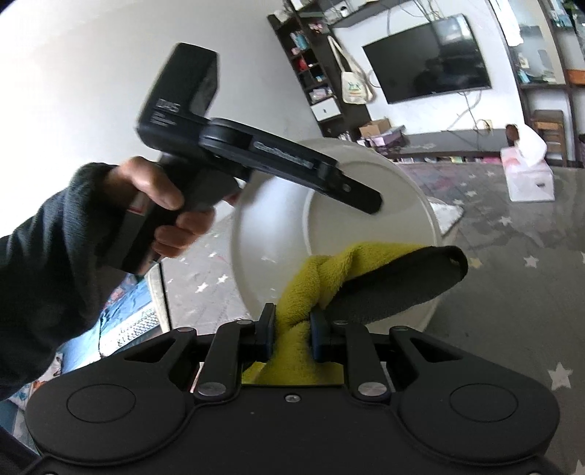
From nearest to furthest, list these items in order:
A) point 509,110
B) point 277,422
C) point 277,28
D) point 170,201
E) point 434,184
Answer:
point 277,422, point 170,201, point 434,184, point 509,110, point 277,28

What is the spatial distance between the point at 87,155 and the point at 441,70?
2.926m

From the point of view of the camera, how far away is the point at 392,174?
23.6cm

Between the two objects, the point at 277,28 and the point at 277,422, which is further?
the point at 277,28

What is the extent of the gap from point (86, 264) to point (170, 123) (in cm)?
13.4

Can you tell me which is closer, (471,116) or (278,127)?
(471,116)

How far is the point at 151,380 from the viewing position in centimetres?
5.5

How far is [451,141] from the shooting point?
1.801 meters

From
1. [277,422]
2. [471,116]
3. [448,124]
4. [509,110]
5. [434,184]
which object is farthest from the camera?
[448,124]

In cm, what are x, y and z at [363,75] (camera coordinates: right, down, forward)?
(70.4, -164.8, 228.4)

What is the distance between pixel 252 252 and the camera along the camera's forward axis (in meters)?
0.206

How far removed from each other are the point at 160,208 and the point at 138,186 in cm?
2.5

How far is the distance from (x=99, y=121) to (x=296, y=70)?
6.521ft

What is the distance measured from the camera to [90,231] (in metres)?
0.173

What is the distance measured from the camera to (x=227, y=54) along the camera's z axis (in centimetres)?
207.2

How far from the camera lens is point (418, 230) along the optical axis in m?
0.232

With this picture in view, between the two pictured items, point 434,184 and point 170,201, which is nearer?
point 170,201

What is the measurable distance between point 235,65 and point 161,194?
2589 mm

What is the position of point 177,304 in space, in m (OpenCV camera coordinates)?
(-0.242, 0.133, 0.530)

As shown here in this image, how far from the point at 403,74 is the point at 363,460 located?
266.6cm

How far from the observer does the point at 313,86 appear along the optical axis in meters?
2.489

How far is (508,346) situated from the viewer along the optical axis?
0.182m

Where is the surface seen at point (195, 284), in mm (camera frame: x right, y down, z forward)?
(-220, 97, 585)
